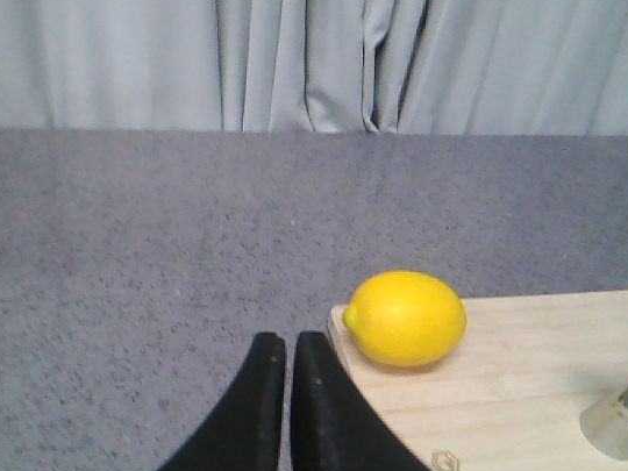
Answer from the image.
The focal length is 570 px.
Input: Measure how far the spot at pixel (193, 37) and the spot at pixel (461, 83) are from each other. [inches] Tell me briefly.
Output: The distance from the spot at pixel (193, 37) to the spot at pixel (461, 83) is 14.2 inches.
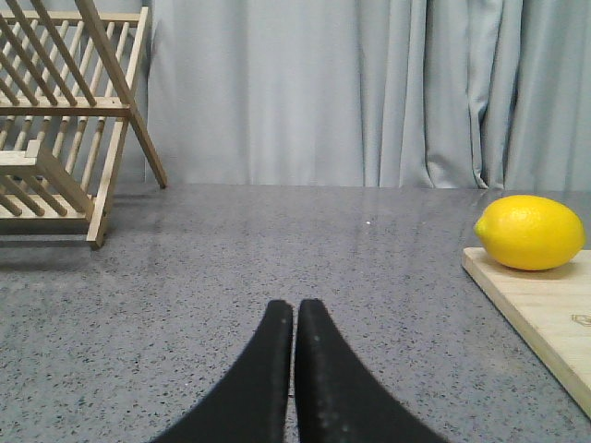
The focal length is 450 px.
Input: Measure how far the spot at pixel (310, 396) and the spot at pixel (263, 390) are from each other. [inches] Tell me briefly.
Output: The distance from the spot at pixel (310, 396) to the spot at pixel (263, 390) is 0.5 inches.
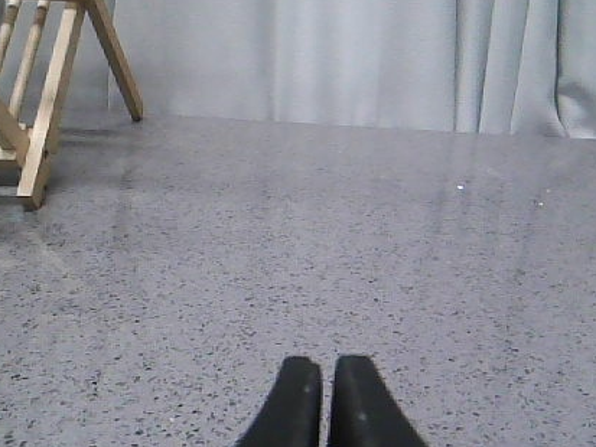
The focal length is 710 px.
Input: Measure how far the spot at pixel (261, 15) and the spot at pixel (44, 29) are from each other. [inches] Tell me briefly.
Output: The distance from the spot at pixel (261, 15) to the spot at pixel (44, 29) is 9.6 inches.
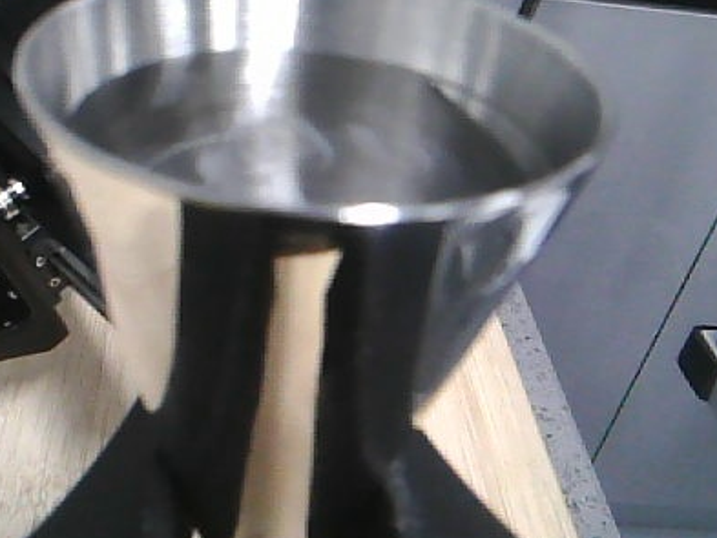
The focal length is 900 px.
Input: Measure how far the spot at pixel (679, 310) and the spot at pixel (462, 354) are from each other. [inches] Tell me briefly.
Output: The distance from the spot at pixel (679, 310) to the spot at pixel (462, 354) is 39.9 inches.
